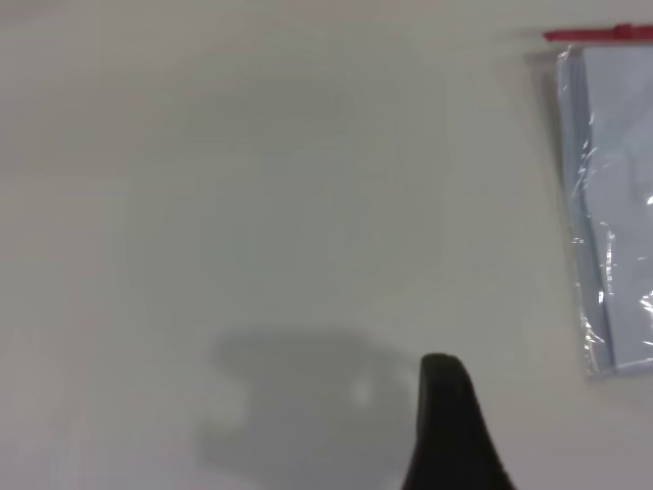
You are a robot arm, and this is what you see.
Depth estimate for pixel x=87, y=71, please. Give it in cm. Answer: Roughly 44.7 centimetres.
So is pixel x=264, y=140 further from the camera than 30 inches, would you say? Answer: No
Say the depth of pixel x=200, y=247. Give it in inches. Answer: Around 16.7 inches.
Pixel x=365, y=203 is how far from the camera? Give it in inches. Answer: It's about 17.0 inches away.
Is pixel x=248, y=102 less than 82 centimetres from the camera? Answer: Yes
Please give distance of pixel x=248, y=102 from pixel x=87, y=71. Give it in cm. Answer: Just about 11.6 centimetres.
